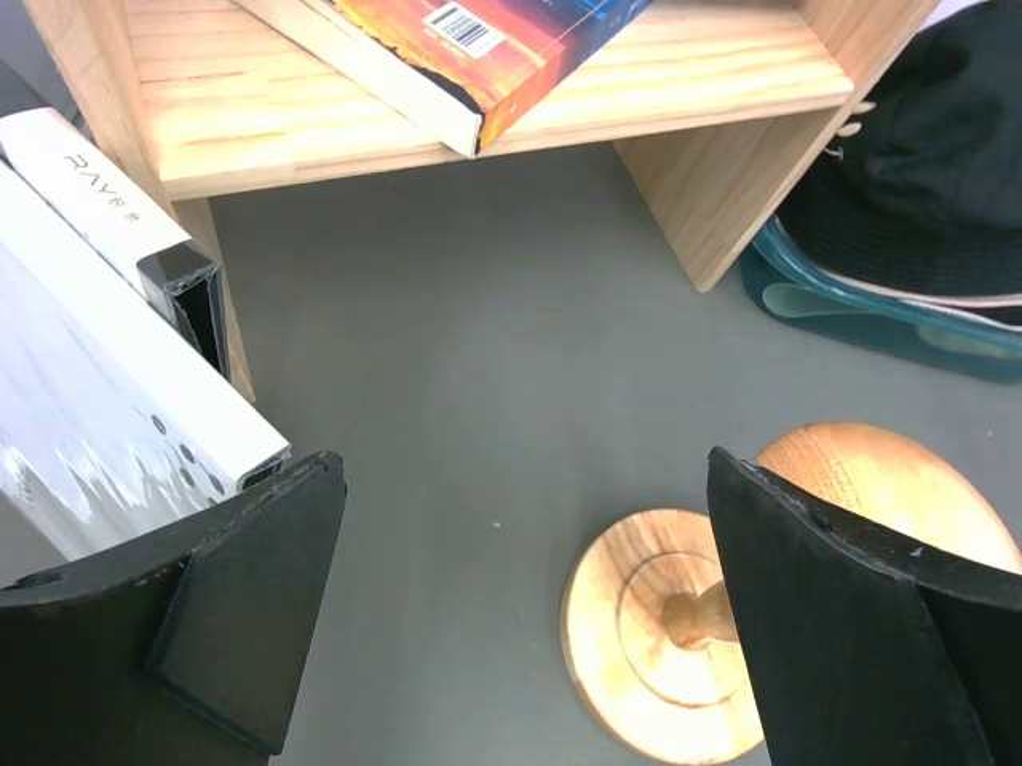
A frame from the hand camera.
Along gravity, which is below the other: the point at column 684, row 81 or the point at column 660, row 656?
point at column 660, row 656
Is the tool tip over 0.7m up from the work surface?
No
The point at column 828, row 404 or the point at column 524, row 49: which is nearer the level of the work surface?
point at column 828, row 404
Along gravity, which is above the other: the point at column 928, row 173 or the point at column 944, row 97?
point at column 944, row 97
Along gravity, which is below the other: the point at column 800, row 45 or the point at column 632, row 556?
point at column 632, row 556
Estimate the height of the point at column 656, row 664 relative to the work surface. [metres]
0.027
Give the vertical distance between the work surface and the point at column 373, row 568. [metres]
0.000
